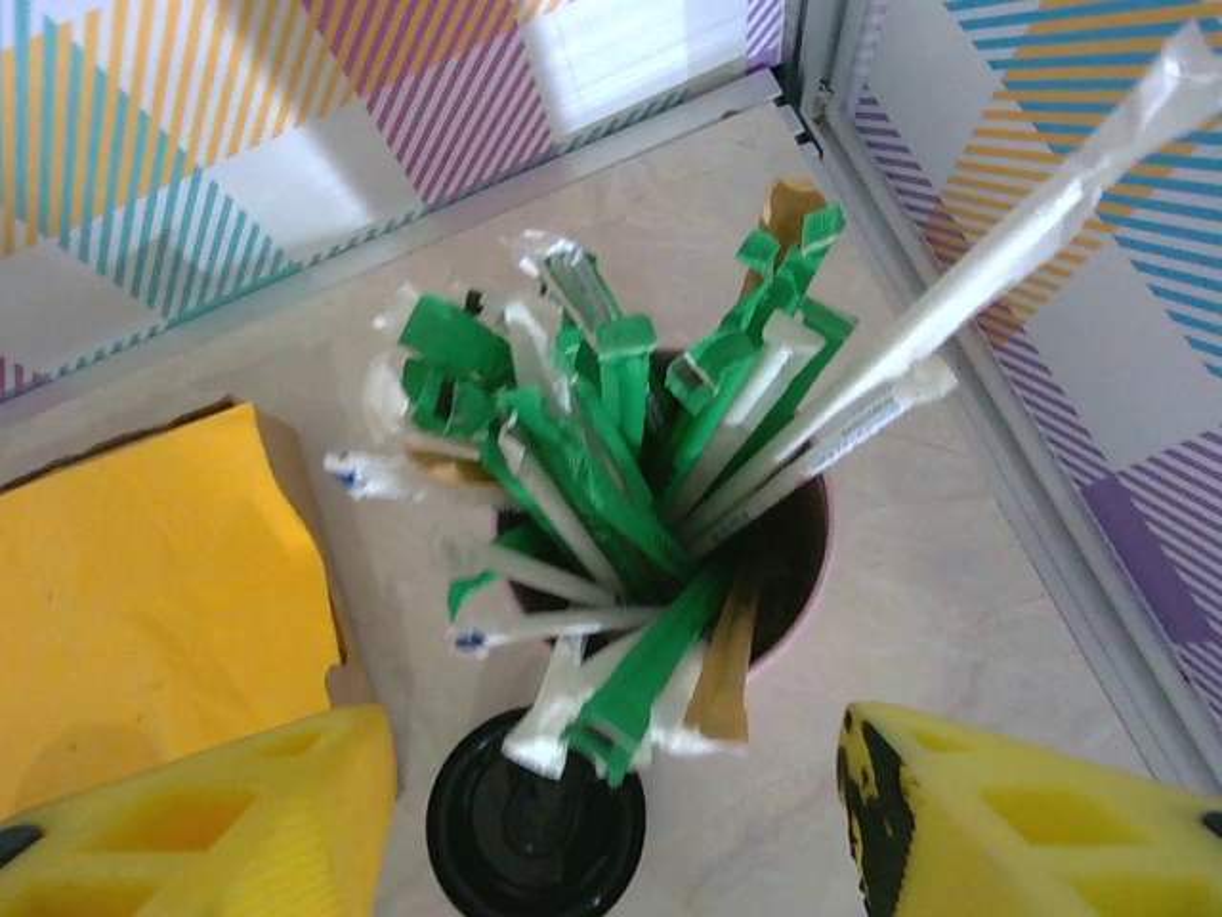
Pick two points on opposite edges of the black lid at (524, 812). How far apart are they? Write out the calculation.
True span ≈ 8.9 cm
Opposite edges: (428, 812), (644, 812)
Span in pixels = 644 - 428 = 216 px
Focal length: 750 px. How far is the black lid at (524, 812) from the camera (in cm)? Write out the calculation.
Distance = focal length × true span / span in pixels = 750 × 8.9 / 216 = 30.9 cm
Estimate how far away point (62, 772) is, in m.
0.352
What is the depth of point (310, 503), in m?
0.388
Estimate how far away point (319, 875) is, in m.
0.072
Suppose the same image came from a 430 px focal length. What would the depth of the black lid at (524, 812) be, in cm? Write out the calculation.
Distance = focal length × true span / span in pixels = 430 × 8.9 / 216 = 17.7 cm
